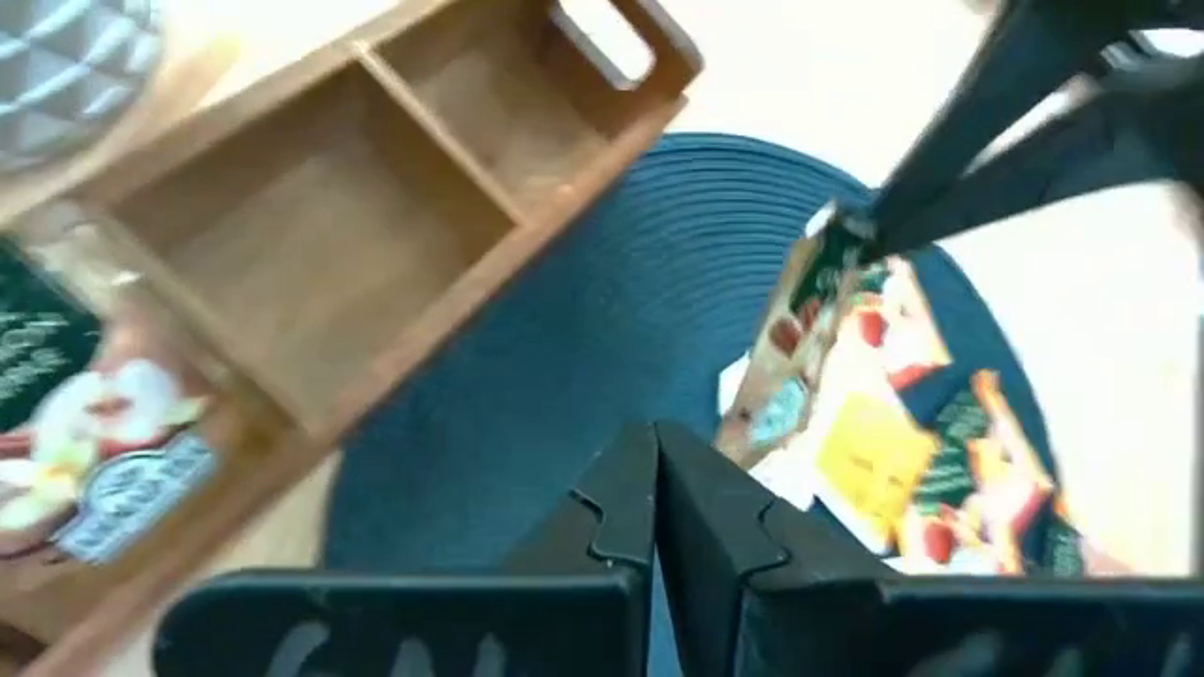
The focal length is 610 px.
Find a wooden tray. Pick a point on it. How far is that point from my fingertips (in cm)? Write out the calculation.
Where the fingertips would meet: at (663, 450), depth ≈ 11.0 cm
Wooden tray: at (332, 215), depth ≈ 19.2 cm
Forward = object depth − fingertip depth = 19.2 − 11.0 = 8.2 cm
Right of the fingertips ≈ -9.7 cm
Down from the fingertips ≈ -6.0 cm
Distance = √(forward² + right² + down²) = √(8.2² + (-9.7)² + (-6.0)²) = 14.0 cm
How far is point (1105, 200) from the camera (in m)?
0.428
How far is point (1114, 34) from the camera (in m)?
0.106
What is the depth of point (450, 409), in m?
0.202
